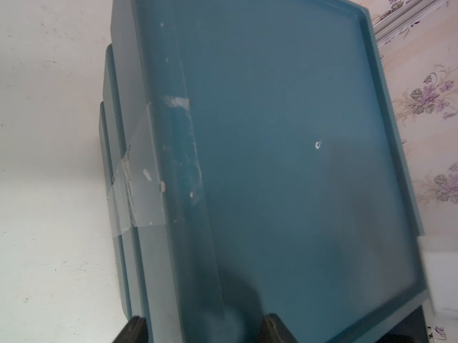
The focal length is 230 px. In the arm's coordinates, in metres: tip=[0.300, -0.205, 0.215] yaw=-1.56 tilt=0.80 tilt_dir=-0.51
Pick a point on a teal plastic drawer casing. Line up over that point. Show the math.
Teal plastic drawer casing: pixel (290, 152)
Spot straight below the gripper: (205, 325)
Offset right in the picture: about 0.053 m
Offset up in the picture: about 0.078 m
Picture right, in the arm's axes = (cos(yaw), sin(yaw)) = (cos(-1.56), sin(-1.56)) = (0.011, -1.000)
Picture up, in the arm's axes = (-sin(yaw), cos(yaw)) = (1.000, 0.011)
Move = offset right * picture right + offset up * picture up = 0.053 * (0.011, -1.000) + 0.078 * (1.000, 0.011) = (0.079, -0.052) m
Target = tip + move = (0.300, -0.205) + (0.079, -0.052) = (0.379, -0.257) m
Distance to move = sqrt(0.079^2 + (-0.052)^2) = 0.095 m
Lined up to begin with (within 0.02 m)? 0.095 >= 0.02, so no
